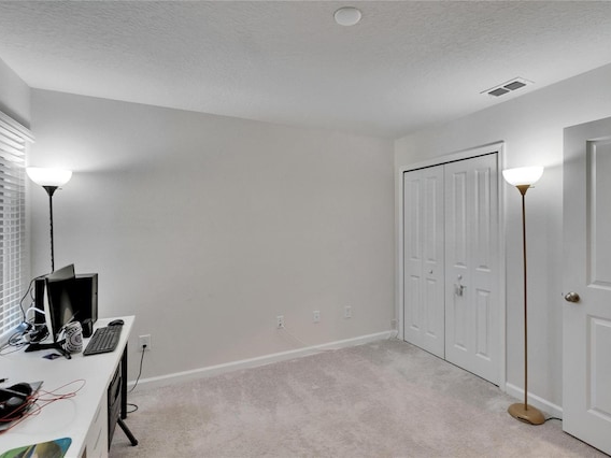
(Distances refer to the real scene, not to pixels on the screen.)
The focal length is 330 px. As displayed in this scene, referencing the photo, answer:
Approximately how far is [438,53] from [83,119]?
8.62ft

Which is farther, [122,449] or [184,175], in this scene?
[184,175]

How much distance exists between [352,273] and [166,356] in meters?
2.00

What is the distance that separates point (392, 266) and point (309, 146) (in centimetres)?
170

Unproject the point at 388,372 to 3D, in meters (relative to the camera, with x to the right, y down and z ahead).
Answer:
(0.78, 1.33, 3.06)

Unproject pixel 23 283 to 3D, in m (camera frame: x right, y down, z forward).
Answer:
(-1.99, 0.38, 2.47)

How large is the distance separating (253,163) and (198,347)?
1.77 m

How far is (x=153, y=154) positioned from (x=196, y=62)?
1.08m

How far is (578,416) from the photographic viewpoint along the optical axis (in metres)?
2.06

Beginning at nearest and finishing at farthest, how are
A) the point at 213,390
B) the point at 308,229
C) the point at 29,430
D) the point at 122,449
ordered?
the point at 29,430 < the point at 122,449 < the point at 213,390 < the point at 308,229

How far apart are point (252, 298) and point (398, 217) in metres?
1.92

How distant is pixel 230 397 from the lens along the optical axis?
8.87 feet

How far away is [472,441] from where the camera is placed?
2.08m

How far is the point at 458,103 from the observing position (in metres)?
2.74

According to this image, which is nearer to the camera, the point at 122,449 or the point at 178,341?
the point at 122,449

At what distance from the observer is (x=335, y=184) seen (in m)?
3.66

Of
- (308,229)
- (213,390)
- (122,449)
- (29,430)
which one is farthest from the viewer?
(308,229)

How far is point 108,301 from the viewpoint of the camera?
9.11 ft

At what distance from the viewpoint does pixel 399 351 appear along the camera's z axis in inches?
140

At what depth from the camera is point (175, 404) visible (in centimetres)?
261

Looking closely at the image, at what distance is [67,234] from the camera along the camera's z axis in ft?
8.71

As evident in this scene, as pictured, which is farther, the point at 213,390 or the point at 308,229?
the point at 308,229

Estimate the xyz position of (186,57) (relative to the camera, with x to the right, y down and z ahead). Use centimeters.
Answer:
(-71, -104, 206)
